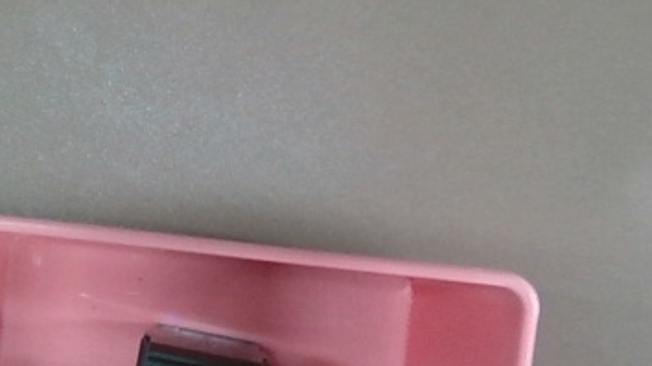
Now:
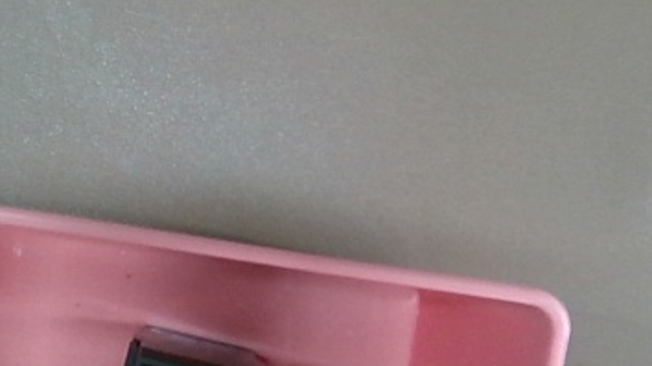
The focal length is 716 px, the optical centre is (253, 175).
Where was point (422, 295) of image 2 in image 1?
[413, 284]
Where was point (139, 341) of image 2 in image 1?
[148, 337]
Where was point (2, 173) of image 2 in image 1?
[20, 189]
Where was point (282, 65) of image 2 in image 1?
[274, 76]
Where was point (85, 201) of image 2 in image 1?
[97, 211]
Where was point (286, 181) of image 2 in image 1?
[282, 184]
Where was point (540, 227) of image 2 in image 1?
[523, 216]
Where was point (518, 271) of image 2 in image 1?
[504, 259]
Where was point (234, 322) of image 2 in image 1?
[240, 317]
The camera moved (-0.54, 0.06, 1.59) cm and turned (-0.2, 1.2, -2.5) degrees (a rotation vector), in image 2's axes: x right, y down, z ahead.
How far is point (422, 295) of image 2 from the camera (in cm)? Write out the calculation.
Same point in image 1: (413, 284)
Lens distortion: small
With the camera's turn undone = (413, 284) rotated by (0.2, -1.2, 2.5) degrees = (392, 287)
Disparity in x = 392 − 422 = -30 px
Pixels from centre = 392 − 253 = 139 px
Depth = (focal length × move right − pixels from centre × move ahead) / disparity = (716 × (-0.54) − 139 × 1.59) / (-30) = (-386.64 − 221.01) / (-30) = -607.65 / (-30) = 20.3 cm
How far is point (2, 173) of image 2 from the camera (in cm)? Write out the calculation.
Same point in image 1: (20, 189)
Lens distortion: small
With the camera's turn undone = (20, 189) rotated by (0.2, -1.2, 2.5) degrees = (3, 176)
Disparity in y = 176 − 173 = 3 px, too small to triangulate
Depth ≈ 20.3 cm
